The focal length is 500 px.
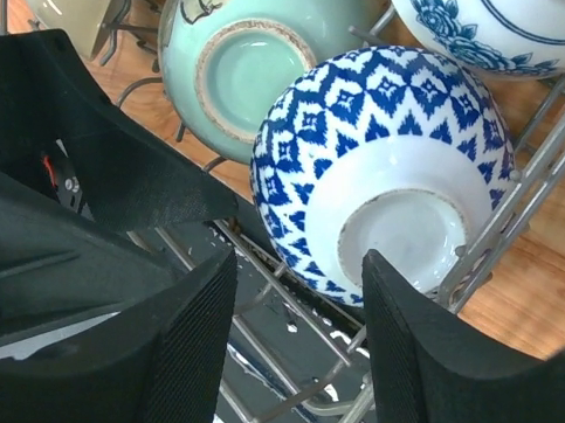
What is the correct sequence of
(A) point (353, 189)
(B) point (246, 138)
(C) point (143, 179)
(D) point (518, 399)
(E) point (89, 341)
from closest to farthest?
(D) point (518, 399), (E) point (89, 341), (A) point (353, 189), (B) point (246, 138), (C) point (143, 179)

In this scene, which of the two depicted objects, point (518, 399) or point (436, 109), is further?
point (436, 109)

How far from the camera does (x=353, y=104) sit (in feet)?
0.57

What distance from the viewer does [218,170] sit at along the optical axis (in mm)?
357

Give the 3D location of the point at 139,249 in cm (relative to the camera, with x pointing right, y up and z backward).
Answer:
(-4.7, -1.2, -17.2)

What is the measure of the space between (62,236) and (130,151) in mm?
77

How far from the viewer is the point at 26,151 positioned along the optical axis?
8.91 inches

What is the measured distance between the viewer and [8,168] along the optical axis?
22.3 centimetres

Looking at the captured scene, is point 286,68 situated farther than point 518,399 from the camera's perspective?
Yes

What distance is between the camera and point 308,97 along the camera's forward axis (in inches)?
7.39

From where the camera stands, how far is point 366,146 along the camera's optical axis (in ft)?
0.56

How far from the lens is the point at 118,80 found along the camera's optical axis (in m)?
0.43

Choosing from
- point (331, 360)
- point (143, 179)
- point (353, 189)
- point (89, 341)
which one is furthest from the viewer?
point (331, 360)

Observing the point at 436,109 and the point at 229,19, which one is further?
the point at 229,19

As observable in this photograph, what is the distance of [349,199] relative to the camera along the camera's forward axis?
6.67 inches

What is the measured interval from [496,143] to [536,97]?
64mm

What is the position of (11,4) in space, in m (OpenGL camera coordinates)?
(-0.285, 0.219, -0.539)

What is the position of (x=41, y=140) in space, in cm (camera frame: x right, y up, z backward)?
(-10.9, 3.2, -23.5)

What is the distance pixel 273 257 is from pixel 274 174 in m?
0.15

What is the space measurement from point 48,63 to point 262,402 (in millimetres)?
239

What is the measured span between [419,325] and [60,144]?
227 mm

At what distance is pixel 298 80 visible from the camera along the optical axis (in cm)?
20.1

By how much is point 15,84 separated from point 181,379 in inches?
7.43
